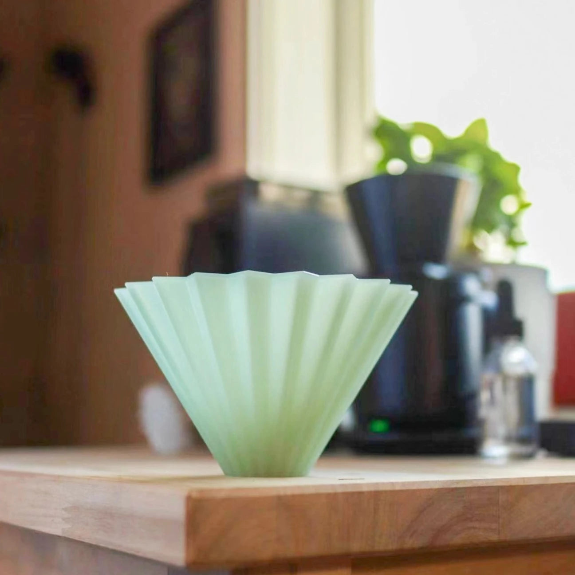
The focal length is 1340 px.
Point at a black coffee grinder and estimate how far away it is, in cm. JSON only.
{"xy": [435, 320], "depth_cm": 84.5}
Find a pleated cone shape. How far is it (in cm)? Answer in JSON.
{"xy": [266, 356], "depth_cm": 59.9}
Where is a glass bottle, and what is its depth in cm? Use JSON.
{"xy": [508, 388], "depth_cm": 88.5}
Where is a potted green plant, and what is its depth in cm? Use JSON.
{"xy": [471, 159], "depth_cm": 97.3}
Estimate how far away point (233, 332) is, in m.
0.599
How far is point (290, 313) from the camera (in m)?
0.596
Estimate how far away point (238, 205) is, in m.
0.979
